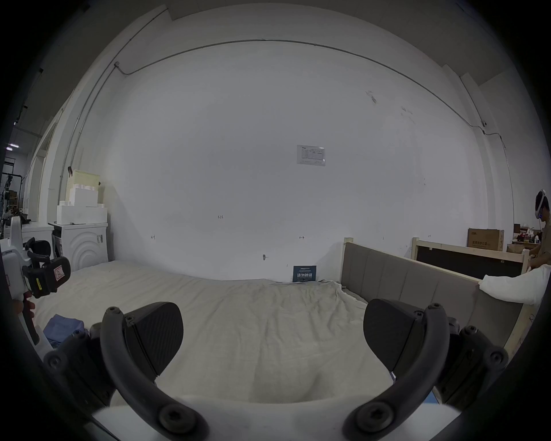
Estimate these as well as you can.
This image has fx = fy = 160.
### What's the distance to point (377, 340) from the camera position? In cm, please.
6.0 centimetres.

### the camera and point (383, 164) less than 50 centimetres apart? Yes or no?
No.

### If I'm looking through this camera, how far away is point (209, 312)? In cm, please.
63.8 centimetres.

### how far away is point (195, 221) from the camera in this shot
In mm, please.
1151 millimetres.

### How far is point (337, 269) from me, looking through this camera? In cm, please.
119.0 centimetres.

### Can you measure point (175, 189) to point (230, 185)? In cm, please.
47.2 centimetres.

